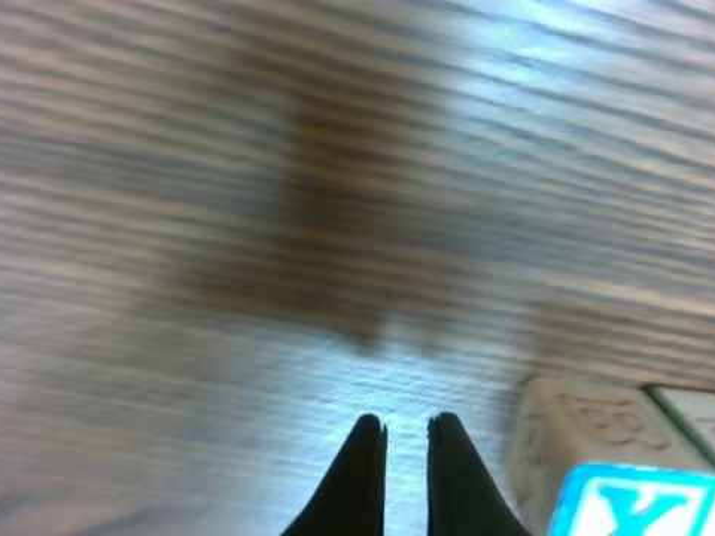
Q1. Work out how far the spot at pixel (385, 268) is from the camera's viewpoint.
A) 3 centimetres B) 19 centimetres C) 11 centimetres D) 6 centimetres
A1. C

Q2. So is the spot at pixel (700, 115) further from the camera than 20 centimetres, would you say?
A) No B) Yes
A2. A

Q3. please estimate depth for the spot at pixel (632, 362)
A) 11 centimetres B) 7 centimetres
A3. A

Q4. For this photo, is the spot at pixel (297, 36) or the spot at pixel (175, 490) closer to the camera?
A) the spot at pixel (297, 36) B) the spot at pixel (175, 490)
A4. A

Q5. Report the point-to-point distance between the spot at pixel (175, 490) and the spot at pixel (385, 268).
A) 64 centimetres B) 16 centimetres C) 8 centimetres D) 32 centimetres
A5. C

